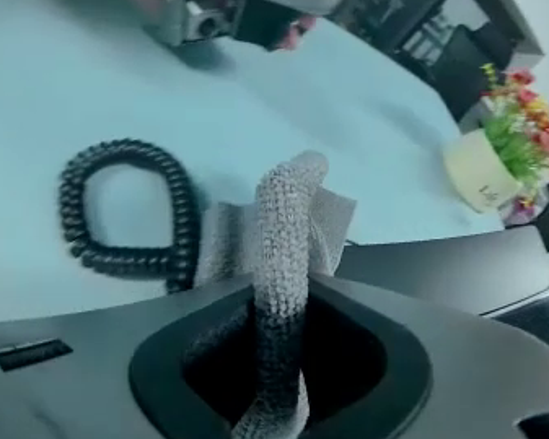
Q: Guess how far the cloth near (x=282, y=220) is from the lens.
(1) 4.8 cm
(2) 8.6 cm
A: 2
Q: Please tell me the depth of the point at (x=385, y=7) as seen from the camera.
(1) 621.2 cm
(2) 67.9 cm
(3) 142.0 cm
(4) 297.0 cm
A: 3
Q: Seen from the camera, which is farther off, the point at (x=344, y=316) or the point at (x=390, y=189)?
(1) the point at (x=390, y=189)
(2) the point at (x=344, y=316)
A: 1
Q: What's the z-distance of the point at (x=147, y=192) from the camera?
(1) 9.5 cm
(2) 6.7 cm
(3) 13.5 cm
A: 3
